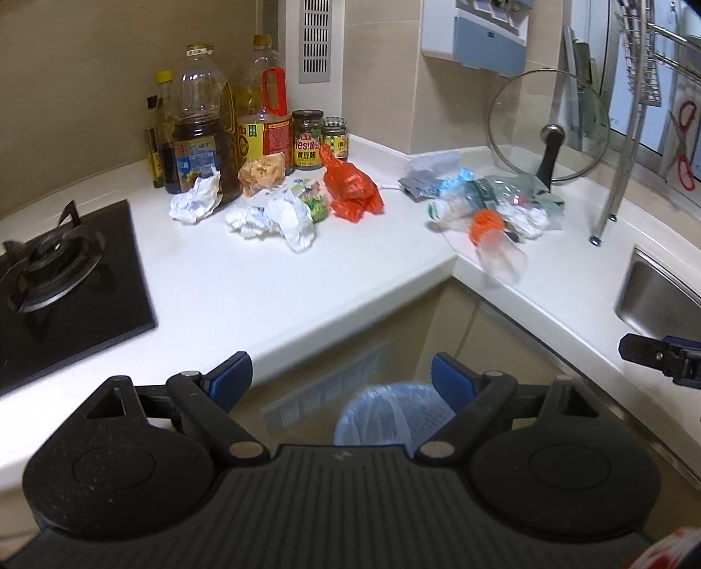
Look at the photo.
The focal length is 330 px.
Where in the image can you see a white corner counter?
x=246, y=298
Find the red plastic bag. Give the pixel, then the depth in cm.
x=353, y=191, 49.2 cm
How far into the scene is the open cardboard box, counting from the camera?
I can't answer that: there isn't an open cardboard box in the photo.
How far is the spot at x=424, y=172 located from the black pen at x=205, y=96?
I can't find the black pen in this picture.
Please identify which of the spot at x=535, y=294 and the spot at x=227, y=158 is nearest the camera.
That's the spot at x=535, y=294.
